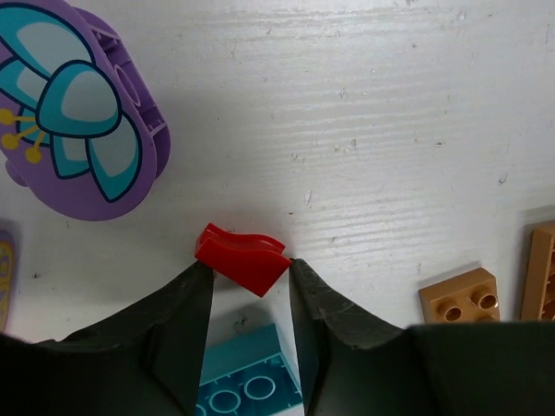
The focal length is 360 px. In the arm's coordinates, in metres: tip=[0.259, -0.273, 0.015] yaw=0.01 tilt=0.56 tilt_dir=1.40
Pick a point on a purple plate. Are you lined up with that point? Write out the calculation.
Purple plate: pixel (55, 89)
Where the gripper would land: (248, 265)
Gap right in the picture ≈ -0.051 m
Gap up in the picture ≈ 0.068 m
Picture right, in the arm's axes = (cos(yaw), sin(yaw)) = (cos(0.01), sin(0.01)) = (1.000, 0.010)
Picture up, in the arm's axes = (-sin(yaw), cos(yaw)) = (-0.010, 1.000)
Move = gap right · picture right + gap up · picture up = -0.051 · (1.000, 0.010) + 0.068 · (-0.010, 1.000) = (-0.052, 0.067) m
Target = tip + move = (0.259, -0.273) + (-0.052, 0.067) = (0.207, -0.206) m
Distance to move = √((-0.052)² + 0.067²) = 0.085 m
Lined up (within 0.02 m)? 0.085 ≥ 0.02, so no
